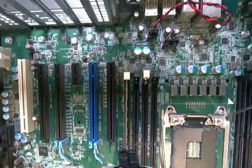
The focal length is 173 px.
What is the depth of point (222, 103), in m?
0.192
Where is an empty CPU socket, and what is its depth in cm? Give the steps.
Location: (195, 148)
Edges: (172, 148), (215, 151)
Size in the image = √((215 − 172)² + (151 − 148)²) = 43 px
Real size ≈ 4.8 cm
Distance from the camera = focal length × real size ÷ size in the image = 173 × 4.8 ÷ 43 = 19.3 cm
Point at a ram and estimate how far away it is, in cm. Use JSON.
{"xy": [126, 114], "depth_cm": 20.0}
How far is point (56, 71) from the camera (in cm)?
19.7
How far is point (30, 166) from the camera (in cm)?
21.9
